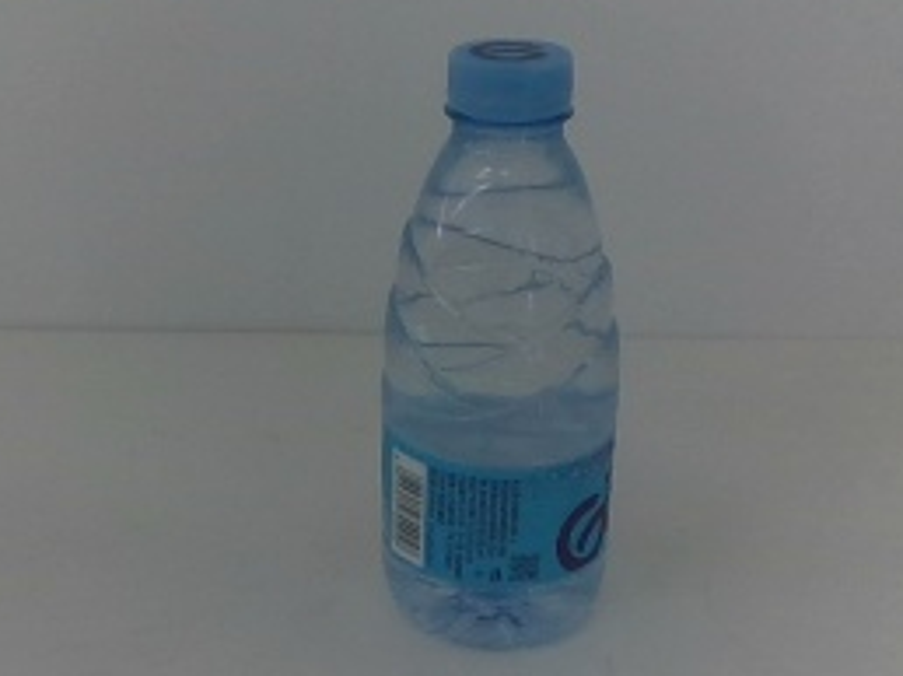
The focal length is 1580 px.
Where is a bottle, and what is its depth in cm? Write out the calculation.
Position in the image: (498, 309)
Opposite edges: (500, 40), (500, 646)
Size in the image = 646 − 40 = 606 px
Actual size ≈ 16.6 cm
Depth = focal length × actual size ÷ size in the image = 1580 × 16.6 ÷ 606 = 43.3 cm
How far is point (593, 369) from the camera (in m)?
0.420
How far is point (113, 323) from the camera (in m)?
0.654
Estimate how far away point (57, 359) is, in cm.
62.1
